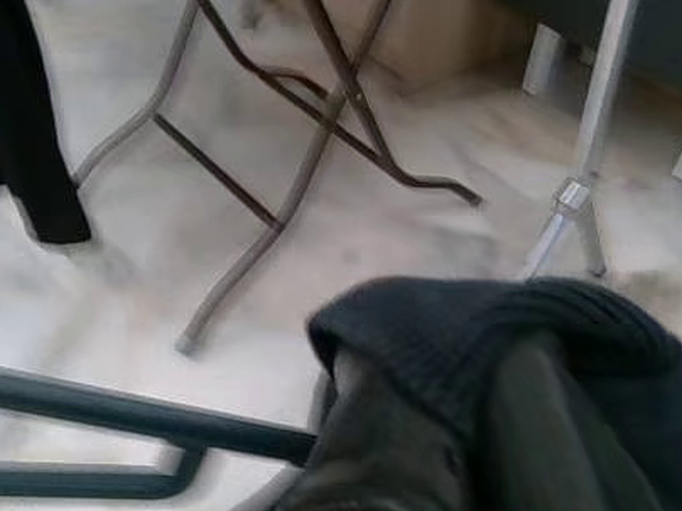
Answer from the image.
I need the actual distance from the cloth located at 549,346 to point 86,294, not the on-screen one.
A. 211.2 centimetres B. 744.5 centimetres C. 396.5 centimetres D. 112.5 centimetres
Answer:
D. 112.5 centimetres
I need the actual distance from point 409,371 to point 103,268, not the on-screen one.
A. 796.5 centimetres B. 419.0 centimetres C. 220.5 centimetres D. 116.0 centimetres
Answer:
D. 116.0 centimetres
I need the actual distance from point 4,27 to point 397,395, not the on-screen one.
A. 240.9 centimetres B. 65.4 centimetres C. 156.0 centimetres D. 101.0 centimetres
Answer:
B. 65.4 centimetres
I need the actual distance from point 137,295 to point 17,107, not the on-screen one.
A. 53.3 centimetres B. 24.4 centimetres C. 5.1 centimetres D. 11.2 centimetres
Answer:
A. 53.3 centimetres
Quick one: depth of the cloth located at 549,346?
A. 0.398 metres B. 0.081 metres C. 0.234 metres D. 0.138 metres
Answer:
B. 0.081 metres
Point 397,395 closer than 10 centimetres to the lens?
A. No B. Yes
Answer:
B. Yes
